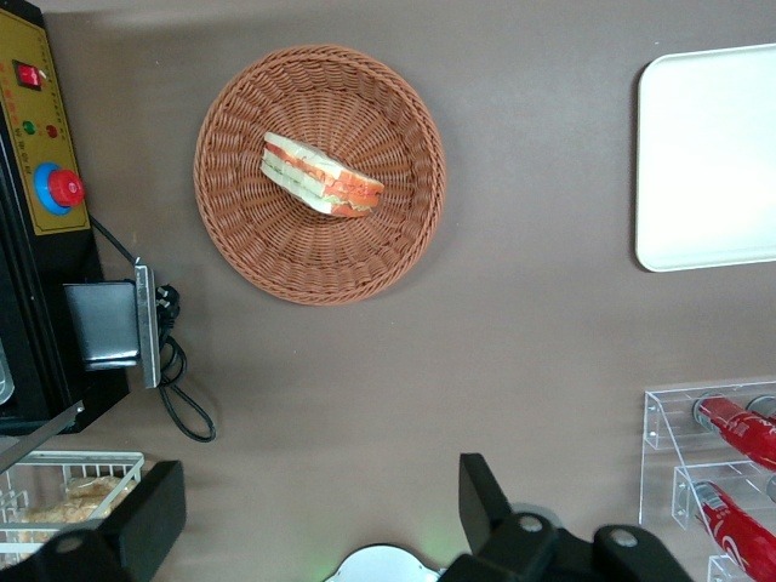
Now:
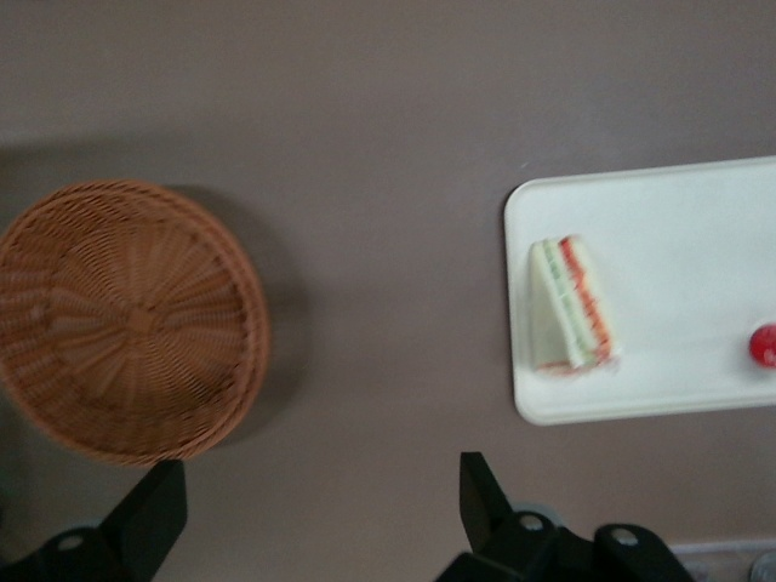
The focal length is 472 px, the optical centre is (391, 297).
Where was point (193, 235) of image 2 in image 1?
[372, 102]
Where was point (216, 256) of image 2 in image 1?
[392, 121]
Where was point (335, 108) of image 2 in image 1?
out of view
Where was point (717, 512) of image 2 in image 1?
out of view
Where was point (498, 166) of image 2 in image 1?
[635, 43]
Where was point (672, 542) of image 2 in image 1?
[754, 374]
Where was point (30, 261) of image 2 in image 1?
[233, 123]
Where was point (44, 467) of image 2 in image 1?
[226, 315]
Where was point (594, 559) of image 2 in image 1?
on the gripper
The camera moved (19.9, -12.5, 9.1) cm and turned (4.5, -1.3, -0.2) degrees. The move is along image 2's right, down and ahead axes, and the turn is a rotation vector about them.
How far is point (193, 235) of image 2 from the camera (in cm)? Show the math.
In image 1: (372, 102)
Lens distortion: small
With the camera's turn undone = (372, 102) rotated by (-4.5, 1.3, 0.2) degrees = (384, 144)
Parallax in x = 384 - 193 = 191 px
Pixels from centre = 384 - 391 = -7 px
Depth = (focal length × move right - pixels from centre × move ahead) / parallax = (472 × 19.9 - (-7) × 9.1) / 191 = (9392.8 - (-63.7)) / 191 = 9456.5 / 191 = 49.5 cm
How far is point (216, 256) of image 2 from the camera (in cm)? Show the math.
In image 1: (392, 121)
Lens distortion: small
With the camera's turn undone = (392, 121) rotated by (-4.5, 1.3, 0.2) degrees = (403, 162)
Parallax in x = 403 - 216 = 187 px
Pixels from centre = 403 - 391 = 12 px
Depth = (focal length × move right - pixels from centre × move ahead) / parallax = (472 × 19.9 - 12 × 9.1) / 187 = (9392.8 - 109.2) / 187 = 9283.6 / 187 = 49.6 cm
